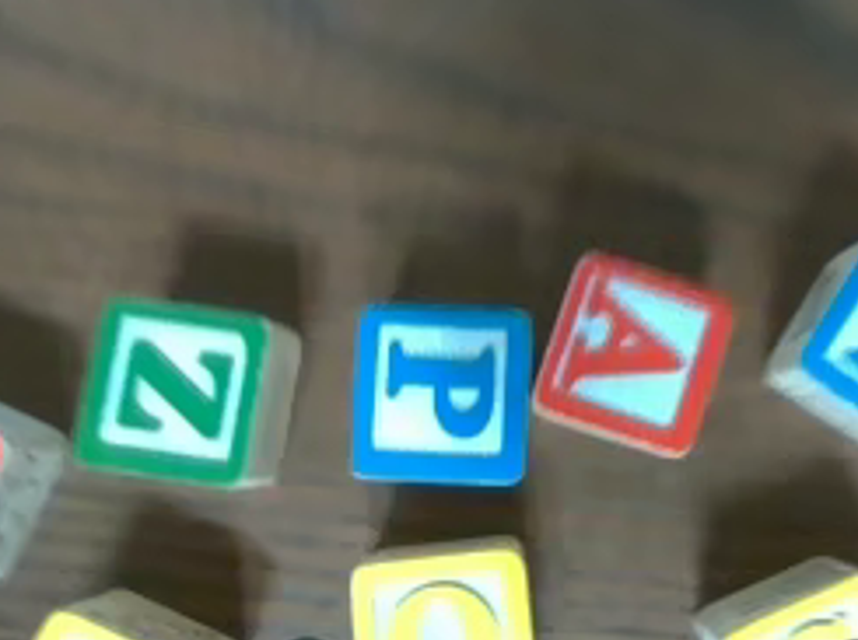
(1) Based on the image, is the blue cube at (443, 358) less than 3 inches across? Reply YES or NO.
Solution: YES.
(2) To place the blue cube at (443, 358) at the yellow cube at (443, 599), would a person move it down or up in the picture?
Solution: down
